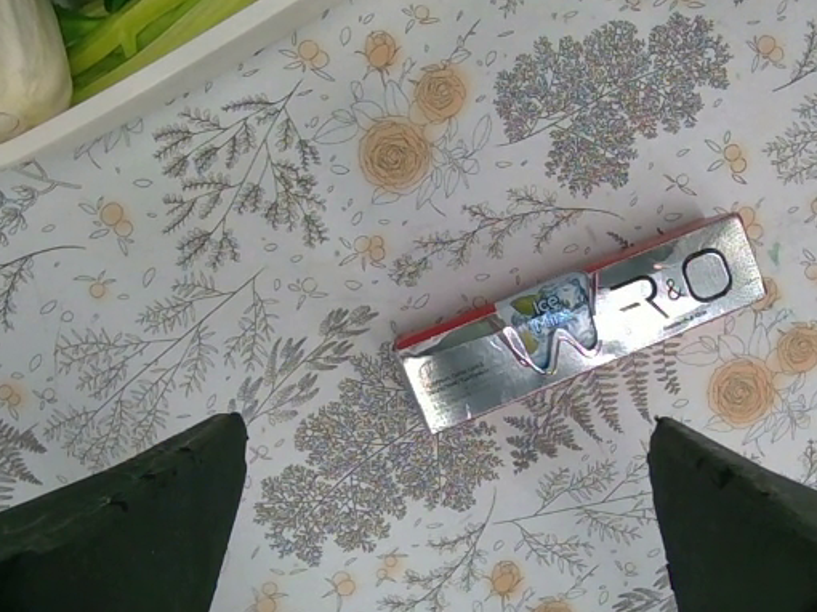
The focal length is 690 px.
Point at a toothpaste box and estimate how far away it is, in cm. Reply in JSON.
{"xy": [681, 279], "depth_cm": 34.5}
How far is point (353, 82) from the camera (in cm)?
37.1
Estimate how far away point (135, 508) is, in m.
0.098
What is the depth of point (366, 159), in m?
0.376
